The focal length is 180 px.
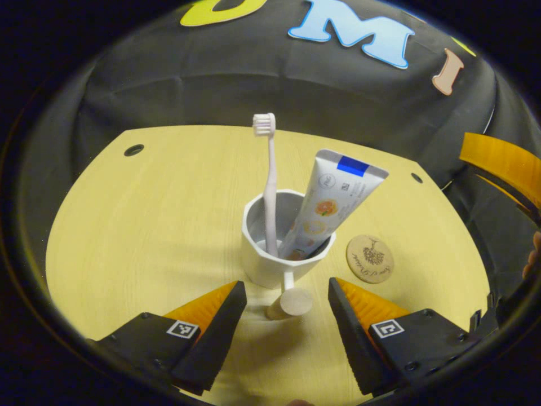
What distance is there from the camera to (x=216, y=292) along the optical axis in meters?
0.118

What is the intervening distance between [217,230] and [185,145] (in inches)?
11.07

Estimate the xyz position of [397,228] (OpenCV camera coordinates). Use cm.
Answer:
(25.2, 5.6, 29.4)

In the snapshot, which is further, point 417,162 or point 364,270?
point 417,162

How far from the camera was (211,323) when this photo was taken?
76mm

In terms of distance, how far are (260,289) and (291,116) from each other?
0.510 metres

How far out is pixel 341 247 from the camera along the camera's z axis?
24.7 centimetres

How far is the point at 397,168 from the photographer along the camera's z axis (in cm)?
48.3

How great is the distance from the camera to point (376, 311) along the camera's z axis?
78mm

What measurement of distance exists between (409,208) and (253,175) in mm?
380

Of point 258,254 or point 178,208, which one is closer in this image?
point 258,254

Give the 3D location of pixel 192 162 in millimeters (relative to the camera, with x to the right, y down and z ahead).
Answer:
(-160, -93, 337)

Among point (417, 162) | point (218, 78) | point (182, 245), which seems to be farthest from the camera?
point (417, 162)

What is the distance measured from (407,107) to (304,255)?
0.659 m

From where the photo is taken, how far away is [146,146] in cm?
36.3

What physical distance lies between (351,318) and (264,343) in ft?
0.417

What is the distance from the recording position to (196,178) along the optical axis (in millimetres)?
305

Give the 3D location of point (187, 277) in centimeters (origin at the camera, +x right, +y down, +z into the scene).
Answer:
(-10.1, 9.9, 18.3)

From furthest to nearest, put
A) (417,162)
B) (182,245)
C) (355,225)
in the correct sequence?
(417,162) → (355,225) → (182,245)

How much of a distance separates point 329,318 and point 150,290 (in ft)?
0.723

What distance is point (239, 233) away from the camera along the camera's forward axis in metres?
0.241

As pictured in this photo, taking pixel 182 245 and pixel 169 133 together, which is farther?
pixel 169 133

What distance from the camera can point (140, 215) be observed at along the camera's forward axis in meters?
0.229
